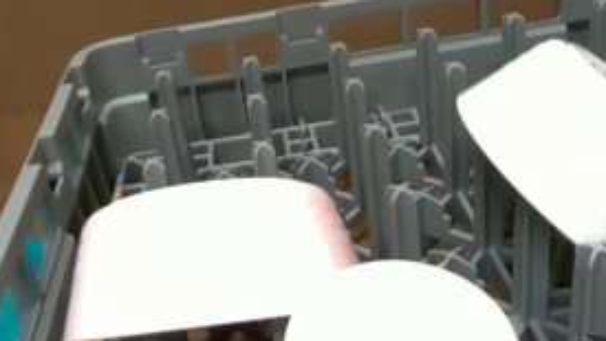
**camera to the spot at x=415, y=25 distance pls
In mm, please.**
492

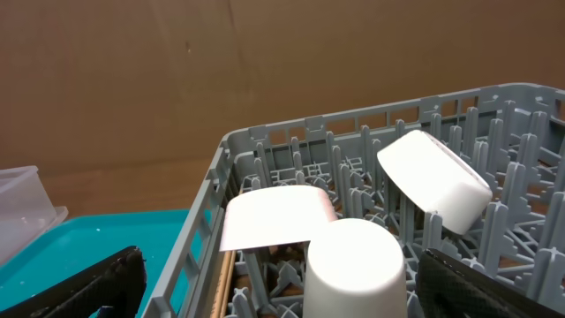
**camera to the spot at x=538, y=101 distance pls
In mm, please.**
419

